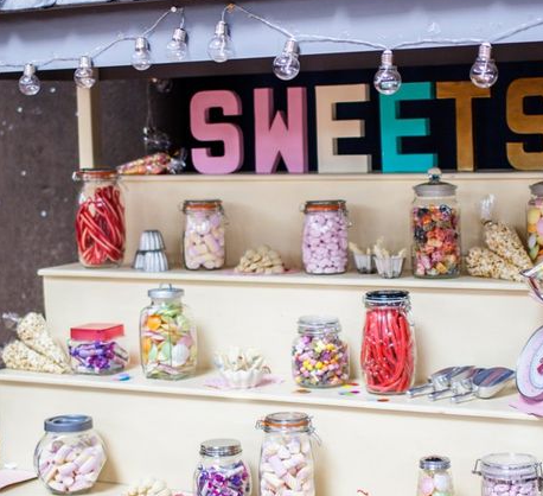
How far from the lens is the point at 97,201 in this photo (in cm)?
366

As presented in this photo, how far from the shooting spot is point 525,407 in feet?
9.36

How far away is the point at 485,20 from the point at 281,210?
3.66ft

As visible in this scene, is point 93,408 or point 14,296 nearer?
point 93,408

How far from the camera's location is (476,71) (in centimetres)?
246

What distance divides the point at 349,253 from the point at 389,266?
0.30 metres

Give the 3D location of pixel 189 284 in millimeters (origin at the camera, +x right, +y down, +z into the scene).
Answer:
(-229, 100, 3468)

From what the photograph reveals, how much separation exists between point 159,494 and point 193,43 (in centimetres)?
119

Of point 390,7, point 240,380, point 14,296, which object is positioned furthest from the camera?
point 14,296

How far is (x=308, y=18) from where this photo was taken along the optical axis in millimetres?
2752

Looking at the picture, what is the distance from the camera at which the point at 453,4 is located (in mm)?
2581

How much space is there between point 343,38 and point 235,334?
1.03 m

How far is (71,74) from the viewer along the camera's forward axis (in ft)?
12.3

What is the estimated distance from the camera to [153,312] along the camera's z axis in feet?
11.1

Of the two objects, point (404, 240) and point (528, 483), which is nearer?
point (528, 483)

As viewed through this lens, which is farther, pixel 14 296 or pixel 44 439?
pixel 14 296

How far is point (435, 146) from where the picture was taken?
3.56 meters

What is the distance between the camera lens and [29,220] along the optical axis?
4.57 metres

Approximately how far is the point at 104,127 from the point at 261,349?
1.38 meters

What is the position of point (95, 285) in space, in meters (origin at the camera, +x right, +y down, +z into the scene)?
(-0.51, 0.11, 3.63)

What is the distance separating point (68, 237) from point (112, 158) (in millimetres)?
345

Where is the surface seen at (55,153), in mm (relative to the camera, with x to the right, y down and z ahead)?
(-781, -341, 4499)

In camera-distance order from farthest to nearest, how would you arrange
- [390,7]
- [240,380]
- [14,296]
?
[14,296] > [240,380] > [390,7]
